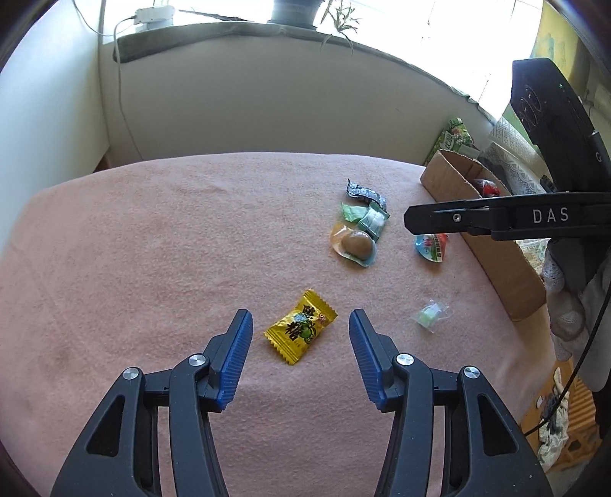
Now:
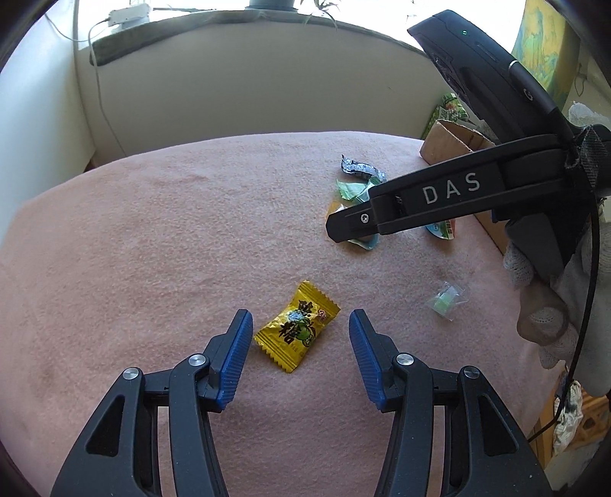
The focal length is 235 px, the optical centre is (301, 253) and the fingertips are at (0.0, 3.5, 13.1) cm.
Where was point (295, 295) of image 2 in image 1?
[300, 301]
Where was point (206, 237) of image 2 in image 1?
[225, 245]
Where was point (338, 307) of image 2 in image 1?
[335, 313]
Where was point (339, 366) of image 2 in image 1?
[333, 362]
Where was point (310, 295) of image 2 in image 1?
[313, 301]
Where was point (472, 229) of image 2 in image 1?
[461, 254]
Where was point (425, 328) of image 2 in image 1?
[409, 338]
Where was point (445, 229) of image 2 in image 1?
[435, 253]
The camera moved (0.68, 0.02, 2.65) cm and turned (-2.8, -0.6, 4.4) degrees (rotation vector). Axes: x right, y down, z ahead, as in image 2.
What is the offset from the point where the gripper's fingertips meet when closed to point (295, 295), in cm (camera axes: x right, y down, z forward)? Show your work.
Same point in image 1: (300, 301)
Lens distortion: small
With the camera's turn undone = (300, 301) rotated by (2.8, 0.6, -4.4) degrees = (306, 289)
Shift in x = 306 - 295 = 11 px
Pixels from centre = 306 - 301 = 5 px
Depth = (focal length · move right - pixels from centre · move ahead) / shift = (235 · 0.68 - 5 · 2.65) / 11 = (159.8 - 13.25) / 11 = 146.55 / 11 = 13.3 cm
Right of the camera = (x - centre x) · depth / focal length = (295 - 301) · 13.3 / 235 = -0.3 cm
Down from the camera = (y - centre y) · depth / focal length = (295 - 253) · 13.3 / 235 = 2.4 cm
From the fingertips = (right, down, depth) - fingertips = (-0.3, 2.4, 13.3) - (0.0, 3.5, 13.1) = (-0.3, -1.1, 0.2) cm
Between the fingers? maybe
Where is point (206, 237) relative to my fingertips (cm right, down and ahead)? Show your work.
Same point in image 1: (225, 245)
Lens distortion: too large to triangulate
Estimated depth ≈ 15.6 cm
Right of the camera ≈ -6.7 cm
Down from the camera ≈ -1.1 cm
From the fingertips = (right, down, depth) - fingertips = (-6.7, -1.1, 15.6) - (0.0, 3.5, 13.1) = (-6.7, -4.6, 2.5) cm
Between the fingers? no
